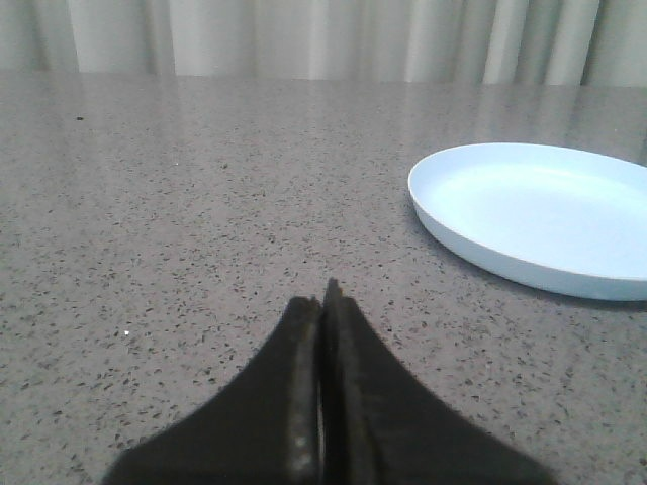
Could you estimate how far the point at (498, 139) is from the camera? 467 mm
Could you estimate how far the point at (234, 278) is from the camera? 254 mm
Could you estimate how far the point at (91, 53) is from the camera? 660 mm
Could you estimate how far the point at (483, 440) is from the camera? 63 mm
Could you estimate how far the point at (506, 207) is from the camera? 334 mm
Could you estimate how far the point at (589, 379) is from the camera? 199 mm
